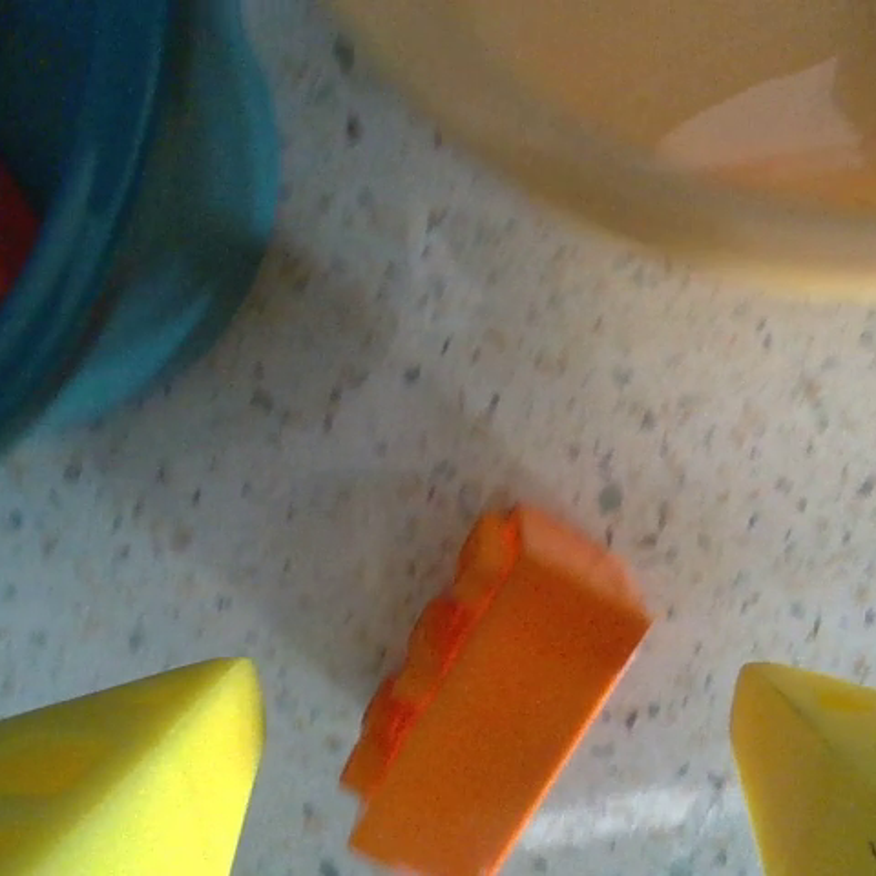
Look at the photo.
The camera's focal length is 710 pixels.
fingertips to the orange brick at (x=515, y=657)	0.6 centimetres.
